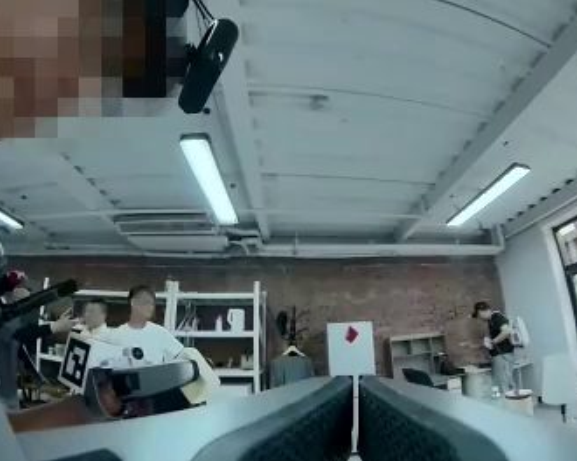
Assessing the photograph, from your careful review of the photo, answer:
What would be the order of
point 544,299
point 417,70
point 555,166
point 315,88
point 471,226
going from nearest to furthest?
point 417,70, point 315,88, point 555,166, point 544,299, point 471,226

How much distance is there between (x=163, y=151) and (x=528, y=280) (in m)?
4.983

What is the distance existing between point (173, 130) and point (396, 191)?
2.283 metres

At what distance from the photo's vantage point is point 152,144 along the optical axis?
2.275 metres

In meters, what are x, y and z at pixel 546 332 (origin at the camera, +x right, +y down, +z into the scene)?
(3.585, 1.457, 2.475)

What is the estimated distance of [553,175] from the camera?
212.1cm

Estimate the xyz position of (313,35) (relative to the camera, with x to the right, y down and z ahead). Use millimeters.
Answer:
(95, -1122, 1360)

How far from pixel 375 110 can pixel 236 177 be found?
149.7 centimetres

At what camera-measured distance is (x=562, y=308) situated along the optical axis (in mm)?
2272

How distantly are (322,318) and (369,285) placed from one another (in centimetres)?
84.0

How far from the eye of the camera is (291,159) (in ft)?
7.992

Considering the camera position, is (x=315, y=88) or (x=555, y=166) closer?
(x=315, y=88)

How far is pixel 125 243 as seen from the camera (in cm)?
398.2

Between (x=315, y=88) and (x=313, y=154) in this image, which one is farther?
(x=313, y=154)

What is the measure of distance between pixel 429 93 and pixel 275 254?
2660 mm

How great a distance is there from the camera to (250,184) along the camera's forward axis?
8.271ft

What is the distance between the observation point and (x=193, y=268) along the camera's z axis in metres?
3.849

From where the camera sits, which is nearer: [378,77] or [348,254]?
[378,77]

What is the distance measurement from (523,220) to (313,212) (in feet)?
10.500

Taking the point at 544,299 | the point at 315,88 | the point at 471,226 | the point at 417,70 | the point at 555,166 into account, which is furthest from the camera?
the point at 471,226

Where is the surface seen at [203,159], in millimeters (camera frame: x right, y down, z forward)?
(-600, -492, 1874)

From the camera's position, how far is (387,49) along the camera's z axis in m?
1.366

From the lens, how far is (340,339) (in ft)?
9.168
